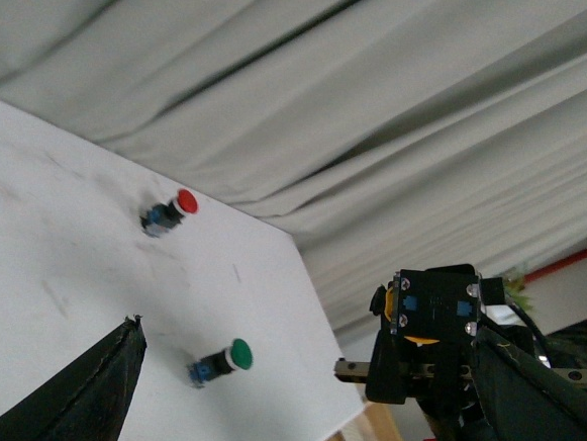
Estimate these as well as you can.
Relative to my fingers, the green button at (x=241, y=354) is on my left.
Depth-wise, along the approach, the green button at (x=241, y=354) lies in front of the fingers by 26.7 cm.
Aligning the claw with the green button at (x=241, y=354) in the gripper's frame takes 3.7 cm left and 28.8 cm down.
